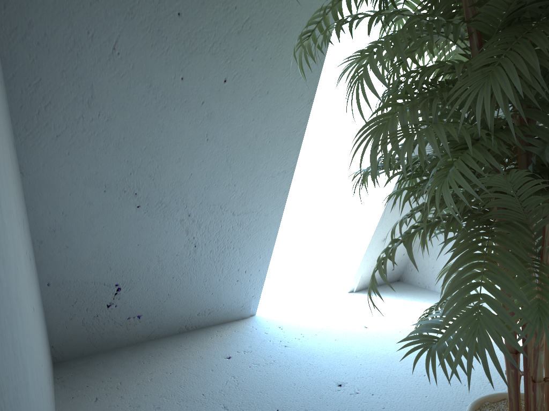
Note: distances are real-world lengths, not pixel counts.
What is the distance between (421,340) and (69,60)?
1.29 m

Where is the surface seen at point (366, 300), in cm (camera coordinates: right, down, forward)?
(58, 59, 297)

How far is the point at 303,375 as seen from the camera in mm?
2034

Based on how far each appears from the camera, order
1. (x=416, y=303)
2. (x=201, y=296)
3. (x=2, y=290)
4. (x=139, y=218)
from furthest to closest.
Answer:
(x=416, y=303), (x=201, y=296), (x=139, y=218), (x=2, y=290)

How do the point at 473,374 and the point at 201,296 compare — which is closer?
the point at 473,374

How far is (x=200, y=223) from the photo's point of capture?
2.18 metres

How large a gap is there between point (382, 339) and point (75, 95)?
1751 mm

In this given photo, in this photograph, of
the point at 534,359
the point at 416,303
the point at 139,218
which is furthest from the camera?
the point at 416,303

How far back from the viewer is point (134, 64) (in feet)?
5.16

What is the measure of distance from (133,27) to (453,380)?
68.7 inches

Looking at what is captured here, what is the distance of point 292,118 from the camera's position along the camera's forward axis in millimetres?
1996

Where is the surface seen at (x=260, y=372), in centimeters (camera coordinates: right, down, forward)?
(-6, 74, 210)

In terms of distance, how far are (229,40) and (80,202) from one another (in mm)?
836

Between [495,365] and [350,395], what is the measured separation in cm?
114

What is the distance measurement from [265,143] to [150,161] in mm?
483

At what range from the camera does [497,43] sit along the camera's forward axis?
0.89 metres

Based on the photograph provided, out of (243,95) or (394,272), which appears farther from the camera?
(394,272)

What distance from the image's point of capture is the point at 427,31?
100cm

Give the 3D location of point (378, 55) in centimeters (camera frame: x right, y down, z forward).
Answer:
(20, -29, 93)

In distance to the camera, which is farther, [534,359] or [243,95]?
[243,95]

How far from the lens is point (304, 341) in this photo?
2.41 m

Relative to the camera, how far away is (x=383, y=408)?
172cm

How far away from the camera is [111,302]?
228 centimetres
